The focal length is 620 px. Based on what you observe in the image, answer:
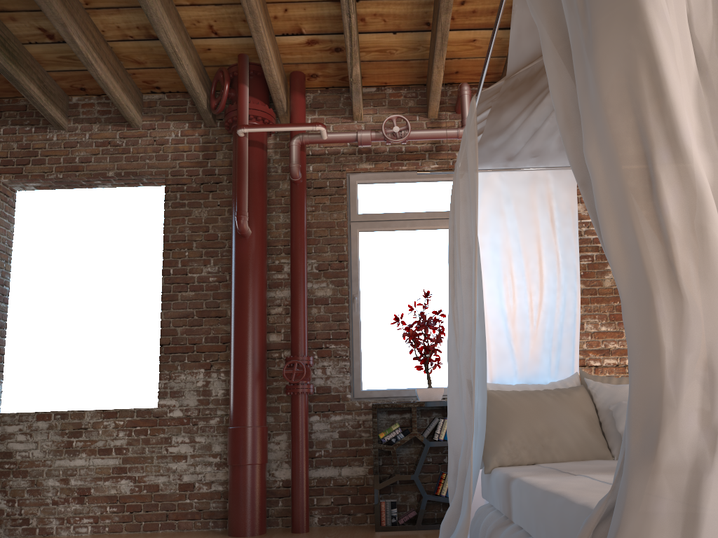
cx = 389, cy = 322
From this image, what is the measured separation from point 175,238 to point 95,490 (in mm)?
1929

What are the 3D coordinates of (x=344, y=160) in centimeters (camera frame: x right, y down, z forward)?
(-36, -128, 485)

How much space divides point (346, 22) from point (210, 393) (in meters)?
2.69

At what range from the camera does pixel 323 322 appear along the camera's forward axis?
4641 mm

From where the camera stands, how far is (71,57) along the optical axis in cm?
446

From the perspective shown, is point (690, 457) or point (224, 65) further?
point (224, 65)

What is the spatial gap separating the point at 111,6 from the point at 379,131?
1.91 meters

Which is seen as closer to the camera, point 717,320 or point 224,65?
point 717,320

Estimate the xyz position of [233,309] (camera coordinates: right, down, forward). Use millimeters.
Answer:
(-1102, -93, 4370)

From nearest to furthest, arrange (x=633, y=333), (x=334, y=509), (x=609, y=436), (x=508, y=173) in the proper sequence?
(x=633, y=333) → (x=609, y=436) → (x=508, y=173) → (x=334, y=509)

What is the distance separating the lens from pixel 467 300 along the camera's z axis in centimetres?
296

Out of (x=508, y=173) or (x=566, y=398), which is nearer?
(x=566, y=398)

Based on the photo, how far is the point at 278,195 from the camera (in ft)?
15.8

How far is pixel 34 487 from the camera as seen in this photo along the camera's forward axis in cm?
444

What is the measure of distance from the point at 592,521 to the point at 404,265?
3.70 meters

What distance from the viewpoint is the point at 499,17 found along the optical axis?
217cm

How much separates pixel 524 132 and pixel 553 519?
2.17 meters

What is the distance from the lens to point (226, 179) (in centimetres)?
482

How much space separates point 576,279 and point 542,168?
25.6 inches

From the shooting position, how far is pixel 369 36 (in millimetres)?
4350

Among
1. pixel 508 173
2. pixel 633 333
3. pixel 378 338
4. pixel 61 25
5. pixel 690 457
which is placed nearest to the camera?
pixel 690 457

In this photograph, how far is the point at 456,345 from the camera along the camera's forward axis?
3.12 metres

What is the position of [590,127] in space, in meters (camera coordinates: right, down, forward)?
(0.42, -0.41, 1.29)
